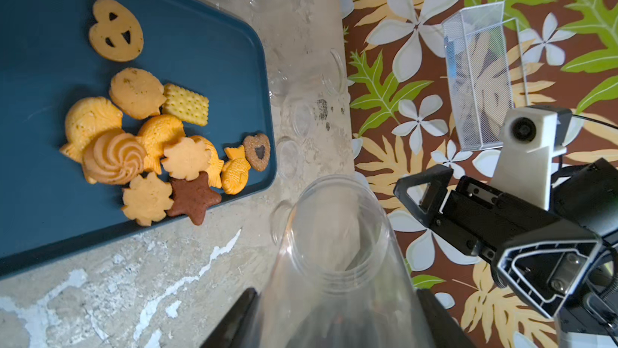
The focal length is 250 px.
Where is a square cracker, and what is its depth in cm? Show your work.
Pixel: (185, 105)
Opposite edges: (180, 120), (190, 90)
Span in the image = √((190 − 180)² + (120 − 90)²) = 32 px
Physical span ≈ 3.3 cm
Distance = focal length × physical span / span in the image = 250 × 3.3 / 32 = 25.8 cm
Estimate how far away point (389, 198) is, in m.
0.75
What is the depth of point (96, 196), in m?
0.21
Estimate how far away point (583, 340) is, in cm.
27.3
